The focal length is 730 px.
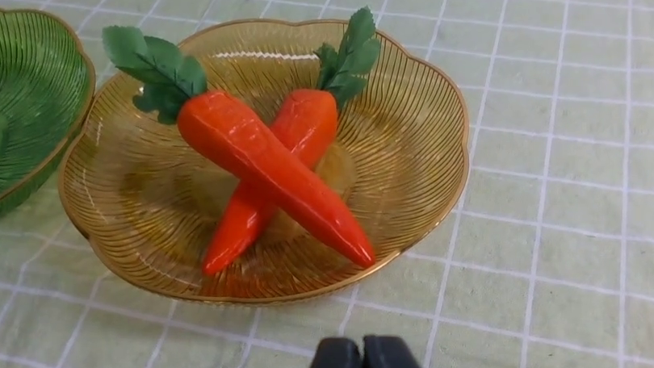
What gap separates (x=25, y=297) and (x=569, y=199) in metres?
0.34

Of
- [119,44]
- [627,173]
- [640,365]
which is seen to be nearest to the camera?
[640,365]

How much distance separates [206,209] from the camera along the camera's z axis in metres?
0.47

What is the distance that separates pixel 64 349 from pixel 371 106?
25.2 cm

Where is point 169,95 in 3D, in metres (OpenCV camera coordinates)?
(-0.096, -0.054, 0.447)

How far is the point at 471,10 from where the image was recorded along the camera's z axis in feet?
1.98

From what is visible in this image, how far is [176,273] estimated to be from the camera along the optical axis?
0.43 metres

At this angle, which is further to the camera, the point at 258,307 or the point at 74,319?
the point at 74,319

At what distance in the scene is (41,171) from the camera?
1.497 feet

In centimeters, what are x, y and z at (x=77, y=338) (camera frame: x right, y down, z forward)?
(-14.1, 8.7, 41.4)

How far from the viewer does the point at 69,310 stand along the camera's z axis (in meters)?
0.43

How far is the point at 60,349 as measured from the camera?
0.41 m

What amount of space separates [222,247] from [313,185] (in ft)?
0.21

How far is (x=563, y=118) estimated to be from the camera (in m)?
0.51

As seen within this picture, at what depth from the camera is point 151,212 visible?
470 mm

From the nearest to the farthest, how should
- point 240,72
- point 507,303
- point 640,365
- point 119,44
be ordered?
point 640,365 < point 507,303 < point 119,44 < point 240,72

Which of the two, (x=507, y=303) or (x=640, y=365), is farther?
(x=507, y=303)

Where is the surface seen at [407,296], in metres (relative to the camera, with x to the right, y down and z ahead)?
(0.046, 0.064, 0.416)

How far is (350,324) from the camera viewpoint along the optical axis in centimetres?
40.6

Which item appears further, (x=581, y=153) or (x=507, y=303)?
(x=581, y=153)

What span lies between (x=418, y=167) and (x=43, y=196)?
0.25 m

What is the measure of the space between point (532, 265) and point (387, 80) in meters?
0.17

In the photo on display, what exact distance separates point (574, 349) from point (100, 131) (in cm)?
32.1
